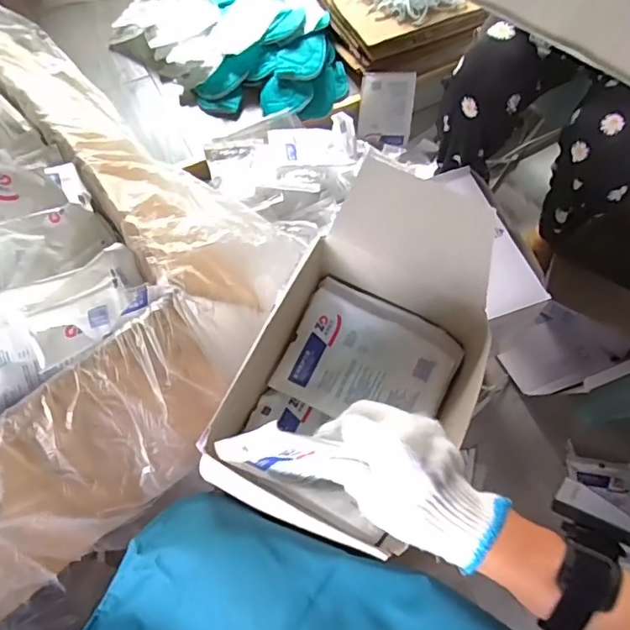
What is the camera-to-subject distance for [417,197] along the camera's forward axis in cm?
57.7

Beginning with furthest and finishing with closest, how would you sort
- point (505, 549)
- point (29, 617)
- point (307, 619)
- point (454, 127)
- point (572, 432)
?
point (572, 432), point (454, 127), point (29, 617), point (307, 619), point (505, 549)

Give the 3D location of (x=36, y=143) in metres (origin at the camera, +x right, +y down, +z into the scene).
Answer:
(-0.324, -0.200, 0.619)

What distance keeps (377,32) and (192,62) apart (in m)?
0.431

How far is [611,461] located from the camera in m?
1.019

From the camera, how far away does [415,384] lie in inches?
23.95

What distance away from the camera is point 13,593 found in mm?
542

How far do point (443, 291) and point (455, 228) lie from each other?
0.225ft

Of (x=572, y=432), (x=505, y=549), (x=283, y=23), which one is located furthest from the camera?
(x=283, y=23)

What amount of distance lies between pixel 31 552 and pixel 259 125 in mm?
958

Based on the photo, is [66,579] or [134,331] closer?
[134,331]

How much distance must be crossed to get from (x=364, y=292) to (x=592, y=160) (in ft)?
1.405

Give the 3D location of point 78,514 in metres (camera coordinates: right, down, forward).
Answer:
(-0.241, 0.203, 0.542)

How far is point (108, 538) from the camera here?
0.599 m

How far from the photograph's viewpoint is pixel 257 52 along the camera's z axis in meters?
1.229

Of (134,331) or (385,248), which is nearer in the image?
(134,331)

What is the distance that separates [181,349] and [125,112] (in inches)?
36.39

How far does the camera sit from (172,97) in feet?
4.154

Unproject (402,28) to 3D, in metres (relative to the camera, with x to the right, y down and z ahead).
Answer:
(0.201, -0.656, 1.217)

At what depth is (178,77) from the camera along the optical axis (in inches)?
49.34

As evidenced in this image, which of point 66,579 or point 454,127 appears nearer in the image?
point 66,579

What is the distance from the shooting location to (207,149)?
1147 mm

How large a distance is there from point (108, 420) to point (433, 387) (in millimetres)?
351
